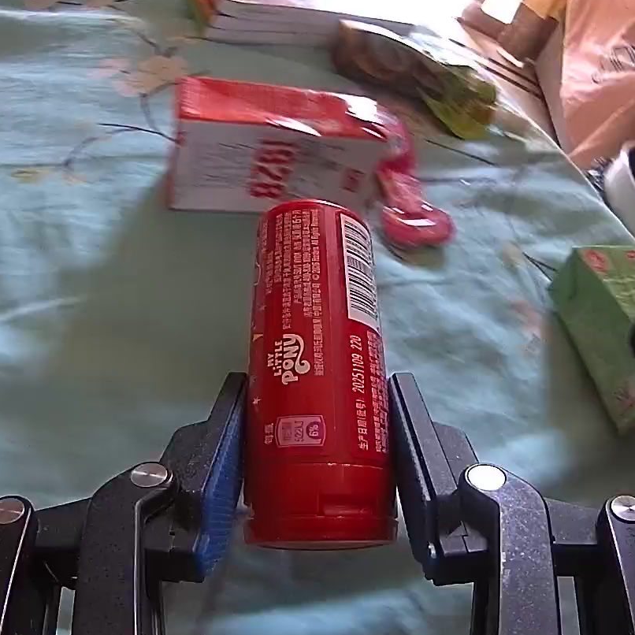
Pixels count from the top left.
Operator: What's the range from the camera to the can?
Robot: 8.7 centimetres.
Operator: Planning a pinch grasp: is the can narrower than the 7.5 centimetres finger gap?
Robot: Yes
